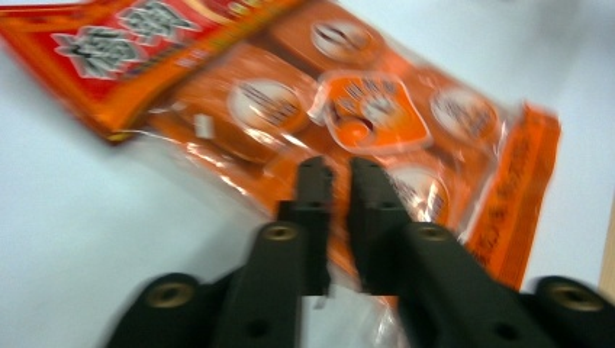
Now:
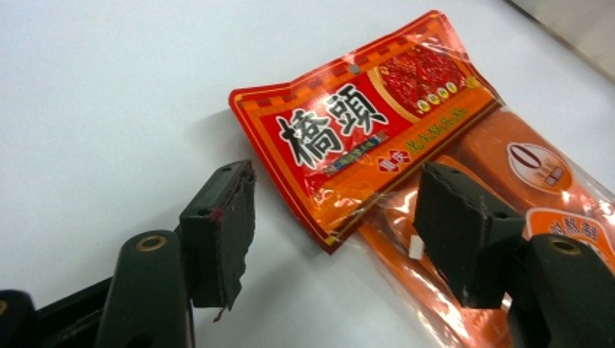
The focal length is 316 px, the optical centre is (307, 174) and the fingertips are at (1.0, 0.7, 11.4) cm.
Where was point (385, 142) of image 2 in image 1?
[190, 46]
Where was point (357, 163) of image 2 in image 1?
[156, 67]
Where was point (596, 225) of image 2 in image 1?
[396, 81]
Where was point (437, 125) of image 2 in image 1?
[250, 23]
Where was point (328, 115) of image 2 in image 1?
[121, 27]
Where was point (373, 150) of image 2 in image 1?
[176, 53]
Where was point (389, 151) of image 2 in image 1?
[191, 52]
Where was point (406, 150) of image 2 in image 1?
[209, 47]
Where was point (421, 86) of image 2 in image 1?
out of view
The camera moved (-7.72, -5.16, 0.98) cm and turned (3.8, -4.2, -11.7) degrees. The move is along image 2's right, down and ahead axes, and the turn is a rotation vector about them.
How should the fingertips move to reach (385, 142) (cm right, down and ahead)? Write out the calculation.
In image 1: (190, 46)
Lens distortion: small
Corrected for the turn = (190, 46) rotated by (-3.8, 4.2, 11.7) degrees = (243, 54)
Parallax in x = 243 - 385 = -142 px
Pixels from centre = 243 - 307 = -64 px
Depth = (focal length * move right - pixels from centre * move ahead) / parallax = (316 * (-7.72) - (-64) * 0.98) / (-142) = (-2439.52 - (-62.72)) / (-142) = -2376.8 / (-142) = 16.7 cm
Right of the camera = (x - centre x) * depth / focal length = (385 - 307) * 16.7 / 316 = 4.1 cm
Down from the camera = (y - centre y) * depth / focal length = (142 - 174) * 16.7 / 316 = -1.7 cm
From the fingertips = (right, down, depth) - fingertips = (4.1, -1.7, 16.7) - (1.0, 0.7, 11.4) = (3.1, -2.4, 5.3) cm
Between the fingers? no
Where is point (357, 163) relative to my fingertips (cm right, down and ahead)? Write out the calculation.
In image 1: (156, 67)
Lens distortion: small
Corrected for the turn = (156, 67) rotated by (-3.8, 4.2, 11.7) degrees = (208, 68)
Parallax in x = 208 - 357 = -149 px
Pixels from centre = 208 - 307 = -99 px
Depth = (focal length * move right - pixels from centre * move ahead) / parallax = (316 * (-7.72) - (-99) * 0.98) / (-149) = (-2439.52 - (-97.02)) / (-149) = -2342.5 / (-149) = 15.7 cm
Right of the camera = (x - centre x) * depth / focal length = (357 - 307) * 15.7 / 316 = 2.5 cm
Down from the camera = (y - centre y) * depth / focal length = (163 - 174) * 15.7 / 316 = -0.5 cm
From the fingertips = (right, down, depth) - fingertips = (2.5, -0.5, 15.7) - (1.0, 0.7, 11.4) = (1.5, -1.2, 4.3) cm
Between the fingers? no
